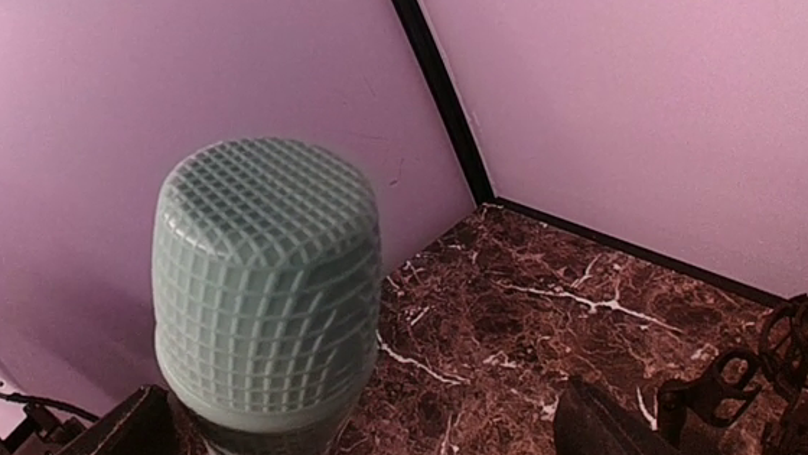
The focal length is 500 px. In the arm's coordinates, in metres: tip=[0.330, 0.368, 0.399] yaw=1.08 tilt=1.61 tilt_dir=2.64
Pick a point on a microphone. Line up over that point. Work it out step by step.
Microphone: at (267, 272)
Going straight down, the gripper lands at: (366, 416)
Offset right in the image ≈ 0.006 m, ignoring height (the point only appears left of the landing spot because of the viewpoint)
Offset up in the image ≈ -0.014 m, ignoring height (the point only appears above the landing spot because of the viewpoint)
Image right, in the arm's axes = (cos(yaw), sin(yaw)) = (cos(1.08), sin(1.08)) = (0.471, 0.882)
Image up, in the arm's axes = (-sin(yaw), cos(yaw)) = (-0.882, 0.471)
Move = offset right · image right + offset up · image up = 0.006 · (0.471, 0.882) + (-0.014) · (-0.882, 0.471) = (0.015, -0.001) m
Target = tip + move = (0.330, 0.368) + (0.015, -0.001) = (0.345, 0.367) m
Length of the move = √(0.015² + (-0.001)²) = 0.015 m
Lined up before the move (within 0.02 m)? 0.015 < 0.02, so yes
